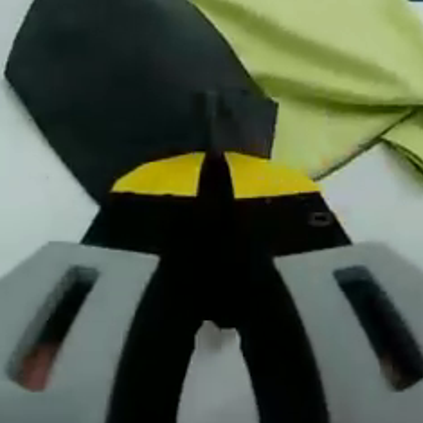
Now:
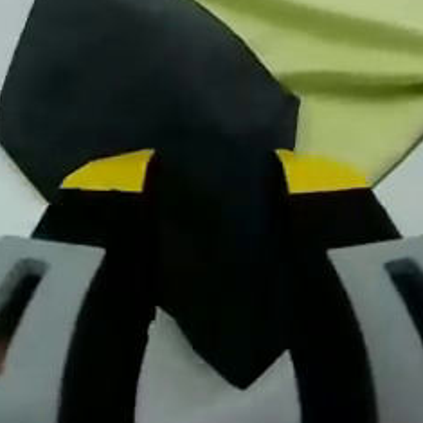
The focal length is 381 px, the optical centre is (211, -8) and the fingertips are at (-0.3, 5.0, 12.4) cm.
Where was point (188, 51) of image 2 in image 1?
[181, 40]
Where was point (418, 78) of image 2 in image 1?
[366, 100]
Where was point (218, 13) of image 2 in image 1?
[209, 15]
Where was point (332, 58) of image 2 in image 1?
[296, 69]
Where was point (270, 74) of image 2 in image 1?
[248, 74]
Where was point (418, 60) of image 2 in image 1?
[367, 86]
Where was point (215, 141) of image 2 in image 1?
[194, 126]
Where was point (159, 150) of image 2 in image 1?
[151, 130]
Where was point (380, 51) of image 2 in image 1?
[337, 72]
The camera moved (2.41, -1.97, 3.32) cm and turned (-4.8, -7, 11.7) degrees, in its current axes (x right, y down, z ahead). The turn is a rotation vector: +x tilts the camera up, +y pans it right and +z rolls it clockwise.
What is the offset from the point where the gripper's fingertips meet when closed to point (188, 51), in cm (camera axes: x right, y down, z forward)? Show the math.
Match in image 1: (181, 40)
Lens distortion: small
With the camera's turn undone = (181, 40) rotated by (4.8, 7, -11.7) degrees = (234, 8)
Disparity in x = 234 - 188 = 46 px
Pixels from centre = 234 - 211 = 23 px
Depth = (focal length * move right - pixels from centre * move ahead) / disparity = (381 * 2.41 - 23 * 3.32) / 46 = (918.21 - 76.36) / 46 = 841.85 / 46 = 18.3 cm
Right of the camera = (x - centre x) * depth / focal length = (188 - 211) * 18.3 / 381 = -1.1 cm
Down from the camera = (y - centre y) * depth / focal length = (51 - (-8)) * 18.3 / 381 = 2.8 cm
From the fingertips = (right, down, depth) - fingertips = (-1.1, 2.8, 18.3) - (-0.3, 5.0, 12.4) = (-0.8, -2.2, 5.9) cm
Between the fingers? no
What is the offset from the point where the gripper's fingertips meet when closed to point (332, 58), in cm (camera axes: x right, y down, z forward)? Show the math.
Match in image 1: (296, 69)
Lens distortion: small
With the camera's turn undone = (296, 69) rotated by (4.8, 7, -11.7) degrees = (356, 15)
Disparity in y = 15 - 58 = -43 px
Pixels from centre = 15 - (-8) = 23 px
Depth = (focal length * move down - pixels from centre * move ahead) / disparity = (381 * (-1.97) - 23 * 3.32) / (-43) = (-750.57 - 76.36) / (-43) = -826.93 / (-43) = 19.2 cm
Right of the camera: about 6.4 cm
Down from the camera: about 3.5 cm
From the fingertips = (right, down, depth) - fingertips = (6.4, 3.5, 19.2) - (-0.3, 5.0, 12.4) = (6.7, -1.5, 6.8) cm
Between the fingers? no
